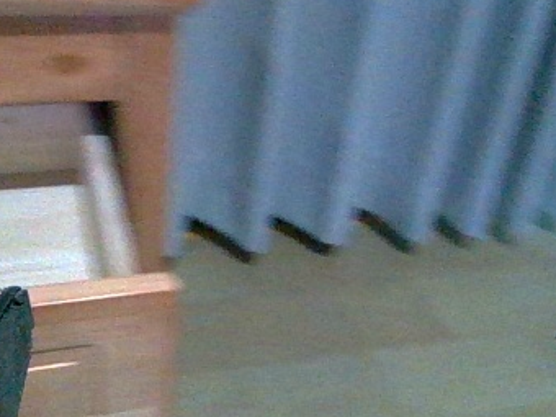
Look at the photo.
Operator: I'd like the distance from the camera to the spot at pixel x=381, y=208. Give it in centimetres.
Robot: 105.7 cm
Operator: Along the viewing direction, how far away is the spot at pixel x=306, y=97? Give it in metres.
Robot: 0.907 m
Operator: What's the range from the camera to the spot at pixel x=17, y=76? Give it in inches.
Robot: 16.8 in
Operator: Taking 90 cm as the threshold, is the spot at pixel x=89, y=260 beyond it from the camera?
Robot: no
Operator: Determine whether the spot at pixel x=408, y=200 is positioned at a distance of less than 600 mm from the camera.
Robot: no
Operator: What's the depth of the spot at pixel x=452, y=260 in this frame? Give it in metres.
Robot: 1.054 m
